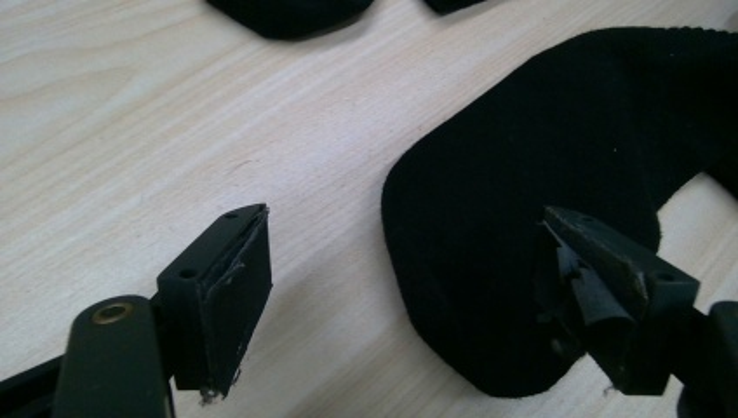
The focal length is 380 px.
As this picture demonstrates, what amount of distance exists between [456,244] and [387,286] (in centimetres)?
2.7

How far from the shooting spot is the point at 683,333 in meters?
0.060

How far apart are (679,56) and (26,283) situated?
0.835 ft

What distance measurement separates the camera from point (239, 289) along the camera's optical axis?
0.254 ft

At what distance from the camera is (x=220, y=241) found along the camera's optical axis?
76 mm

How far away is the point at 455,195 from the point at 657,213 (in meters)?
0.079

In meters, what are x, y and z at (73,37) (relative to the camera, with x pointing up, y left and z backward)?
(0.067, 0.115, -0.146)

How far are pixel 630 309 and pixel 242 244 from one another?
0.073 meters

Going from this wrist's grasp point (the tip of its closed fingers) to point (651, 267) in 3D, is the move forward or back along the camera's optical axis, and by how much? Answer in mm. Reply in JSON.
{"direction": "back", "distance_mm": 51}

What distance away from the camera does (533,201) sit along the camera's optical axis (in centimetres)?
12.2

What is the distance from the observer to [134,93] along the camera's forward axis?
0.140 meters

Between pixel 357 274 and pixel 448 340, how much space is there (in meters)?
0.034

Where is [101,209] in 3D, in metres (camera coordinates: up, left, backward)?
(0.000, 0.087, -0.122)

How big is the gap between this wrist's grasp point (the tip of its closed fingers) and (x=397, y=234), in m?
0.011

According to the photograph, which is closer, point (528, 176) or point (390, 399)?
point (390, 399)

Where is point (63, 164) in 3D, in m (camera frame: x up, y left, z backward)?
(0.015, 0.103, -0.127)

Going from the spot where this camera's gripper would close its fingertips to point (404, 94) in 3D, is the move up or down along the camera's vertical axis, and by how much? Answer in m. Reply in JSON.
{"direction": "up", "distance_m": 0.053}

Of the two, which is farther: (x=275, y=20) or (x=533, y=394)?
(x=275, y=20)

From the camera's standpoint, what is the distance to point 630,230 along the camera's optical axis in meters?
0.121

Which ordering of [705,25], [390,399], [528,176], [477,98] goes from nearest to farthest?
[390,399] → [528,176] → [477,98] → [705,25]

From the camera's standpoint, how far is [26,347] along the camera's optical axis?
0.106m

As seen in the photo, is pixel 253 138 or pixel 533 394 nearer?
pixel 533 394

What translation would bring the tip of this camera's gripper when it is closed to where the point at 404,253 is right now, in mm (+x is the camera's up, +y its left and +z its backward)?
(-7, -2, -9)

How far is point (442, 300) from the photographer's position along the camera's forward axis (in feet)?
0.383

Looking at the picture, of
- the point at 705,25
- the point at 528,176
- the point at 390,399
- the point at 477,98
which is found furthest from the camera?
the point at 705,25

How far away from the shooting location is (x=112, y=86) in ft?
0.458

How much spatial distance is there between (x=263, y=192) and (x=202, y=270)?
0.066 metres
